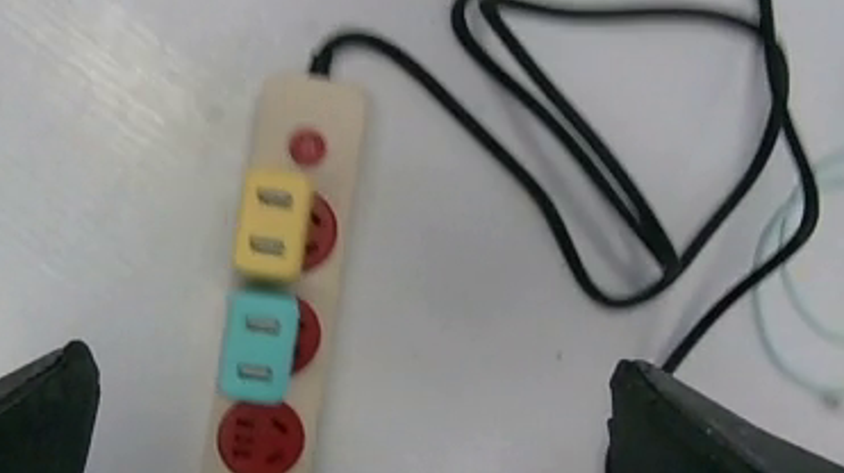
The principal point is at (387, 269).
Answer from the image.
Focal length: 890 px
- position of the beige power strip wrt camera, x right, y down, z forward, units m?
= (-0.034, -0.065, 0.381)
